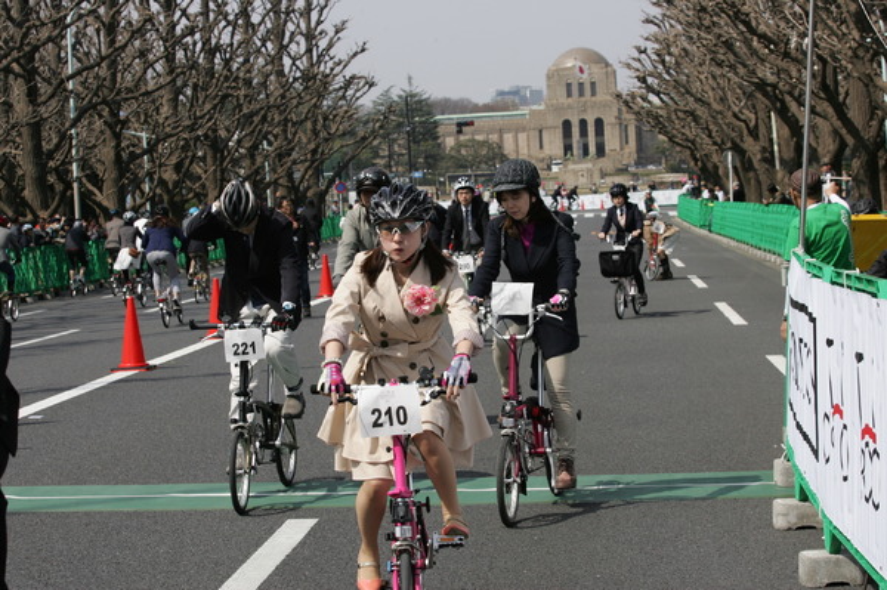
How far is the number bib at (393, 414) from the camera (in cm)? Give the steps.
Edge pixels: (357, 410), (422, 410)
Physical size ≈ 21.3 cm
Apparent size = 422 − 357 = 65 px
Focal length ≈ 1570 px
Distance from the camera = focal length × physical size / apparent size = 1570 × 21.3 / 65 = 514.5 cm
